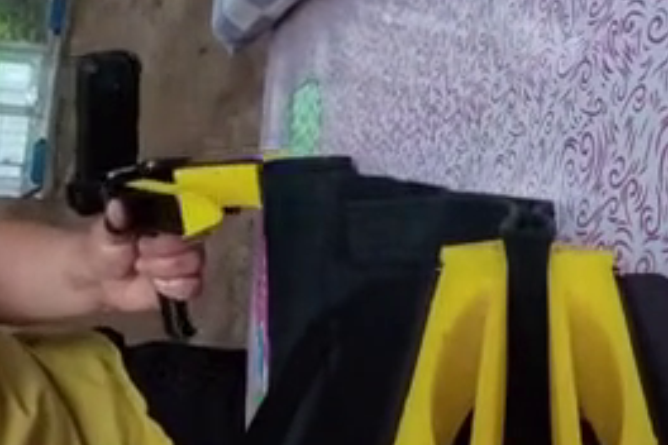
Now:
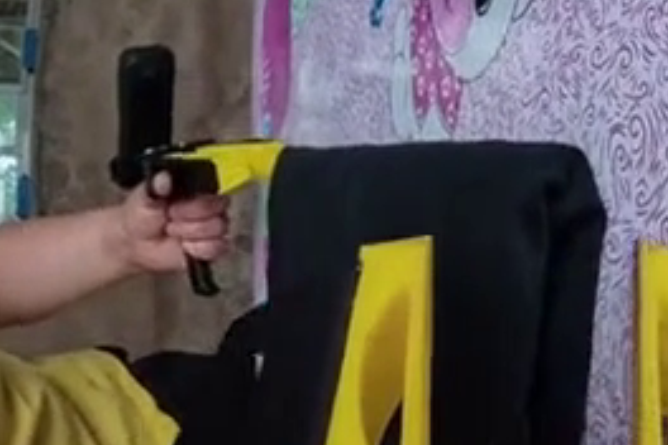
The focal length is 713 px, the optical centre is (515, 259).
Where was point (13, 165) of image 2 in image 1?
[33, 127]
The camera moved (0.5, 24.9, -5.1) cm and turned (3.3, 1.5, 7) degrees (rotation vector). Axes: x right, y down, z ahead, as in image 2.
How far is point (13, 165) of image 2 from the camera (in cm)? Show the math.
Match in image 1: (33, 127)
Lens distortion: too large to triangulate
Depth by eye ≈ 265.3 cm
